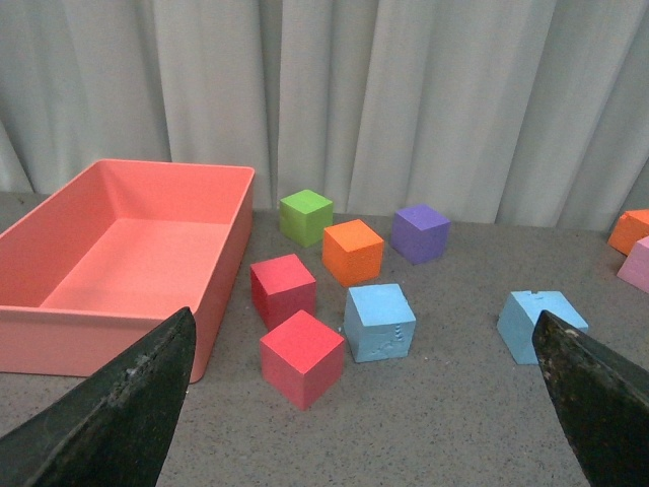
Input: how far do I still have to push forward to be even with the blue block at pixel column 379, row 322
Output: 24.6 cm
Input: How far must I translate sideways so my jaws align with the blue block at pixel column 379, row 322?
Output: Right: 4.9 cm
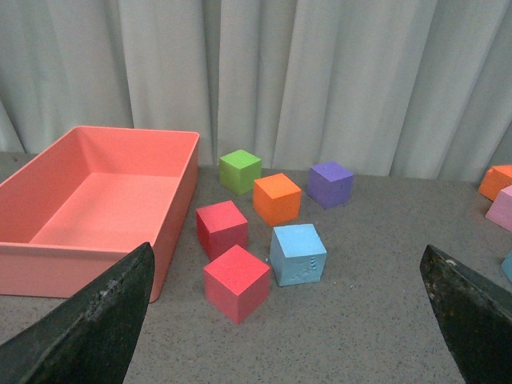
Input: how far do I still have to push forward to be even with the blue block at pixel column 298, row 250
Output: 25.3 cm
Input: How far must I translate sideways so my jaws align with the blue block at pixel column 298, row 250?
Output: Right: 4.8 cm
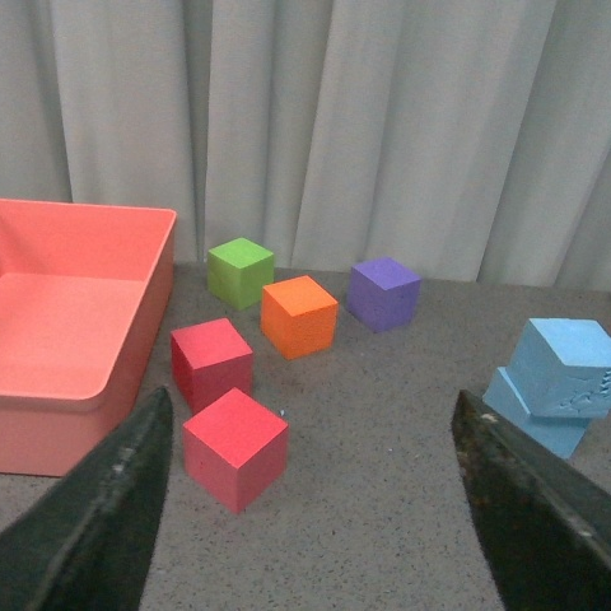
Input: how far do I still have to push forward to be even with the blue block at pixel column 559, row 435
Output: 24.7 cm
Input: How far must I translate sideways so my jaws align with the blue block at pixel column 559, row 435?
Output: Right: 25.1 cm
